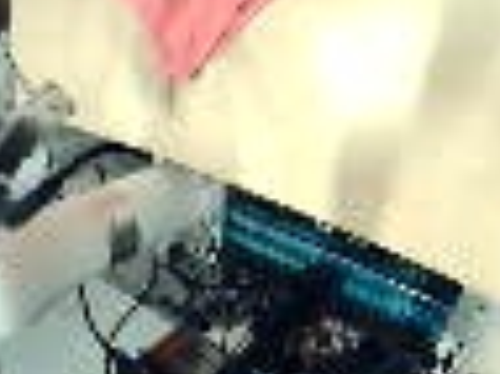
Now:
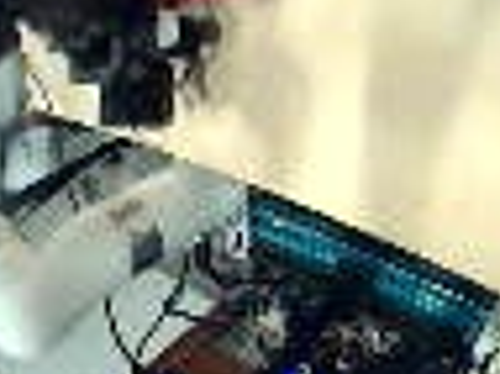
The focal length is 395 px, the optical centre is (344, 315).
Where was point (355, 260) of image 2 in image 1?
[323, 263]
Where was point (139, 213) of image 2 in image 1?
[121, 203]
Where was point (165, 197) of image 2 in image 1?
[145, 193]
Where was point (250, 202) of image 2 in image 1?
[226, 205]
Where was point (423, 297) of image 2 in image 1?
[389, 298]
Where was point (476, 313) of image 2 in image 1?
[440, 311]
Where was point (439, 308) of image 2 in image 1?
[404, 308]
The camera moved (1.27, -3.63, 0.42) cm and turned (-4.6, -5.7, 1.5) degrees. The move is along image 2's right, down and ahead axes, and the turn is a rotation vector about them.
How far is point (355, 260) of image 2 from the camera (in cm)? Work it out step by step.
Match in image 1: (323, 263)
Lens distortion: small
Corrected for the turn = (323, 263) rotated by (4.6, 5.7, -1.5) degrees = (361, 230)
Disparity in y = 230 − 260 = -30 px
Pixels from centre = 230 − 315 = -85 px
Depth = (focal length × move down − pixels from centre × move ahead) ÷ disparity = (395 × (-3.63) − (-85) × 0.42) ÷ (-30) = (-1433.85 − (-35.7)) ÷ (-30) = -1398.15 ÷ (-30) = 46.6 cm
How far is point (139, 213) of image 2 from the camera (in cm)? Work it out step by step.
Match in image 1: (121, 203)
Lens distortion: too large to triangulate
Depth ≈ 39.2 cm
